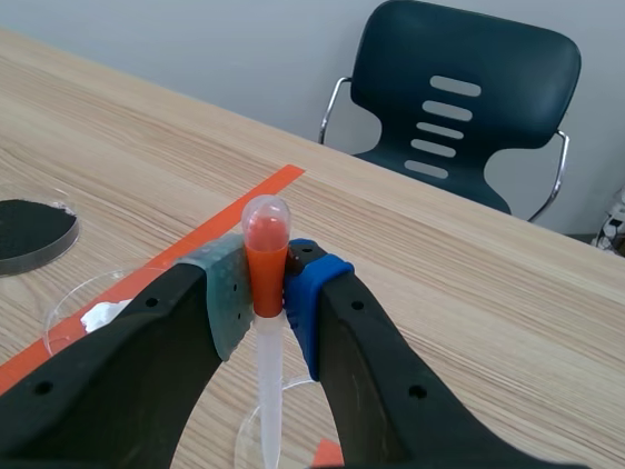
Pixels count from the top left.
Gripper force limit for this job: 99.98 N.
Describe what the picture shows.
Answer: A black two-fingered gripper with teal and blue tips holds a clear dropper with an orange-red section over a light wood-grain table with round clear dishes and an orange-red strip, with a dark chair behind it.
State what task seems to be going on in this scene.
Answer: The gripper seems to be handling a plastic dropper above round clear dishes, perhaps to transfer liquid or move the dropper.
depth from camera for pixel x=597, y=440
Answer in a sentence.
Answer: In camera coordinates, pixel x=597, y=440 has a depth of 23.6 centimeters.
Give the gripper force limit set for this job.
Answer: The gripper force limit is 99.98 N.
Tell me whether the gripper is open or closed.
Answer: The gripper is closed on the top part of a plastic dropper.
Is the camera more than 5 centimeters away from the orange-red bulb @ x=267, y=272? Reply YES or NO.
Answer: YES
